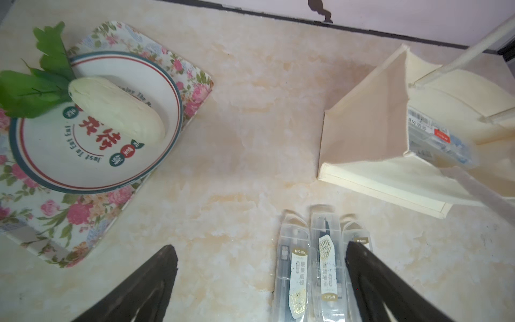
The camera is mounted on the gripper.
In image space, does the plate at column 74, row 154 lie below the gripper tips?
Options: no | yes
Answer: no
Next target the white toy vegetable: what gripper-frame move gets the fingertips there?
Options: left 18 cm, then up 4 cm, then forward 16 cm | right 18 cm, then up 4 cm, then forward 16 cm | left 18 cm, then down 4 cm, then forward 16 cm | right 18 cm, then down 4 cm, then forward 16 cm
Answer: left 18 cm, then up 4 cm, then forward 16 cm
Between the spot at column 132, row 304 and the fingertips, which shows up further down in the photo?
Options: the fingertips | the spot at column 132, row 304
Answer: the spot at column 132, row 304
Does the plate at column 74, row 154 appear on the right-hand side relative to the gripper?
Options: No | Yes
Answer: No
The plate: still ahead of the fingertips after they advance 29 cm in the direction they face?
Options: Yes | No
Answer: No
